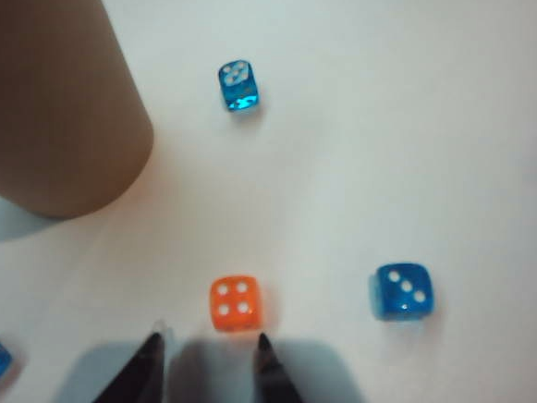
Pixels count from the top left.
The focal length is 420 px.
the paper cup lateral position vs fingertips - Left 3.6 cm
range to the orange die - 10.2 cm
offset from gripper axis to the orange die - Right 0.6 cm, up 0.4 cm
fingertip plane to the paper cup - 2.1 cm
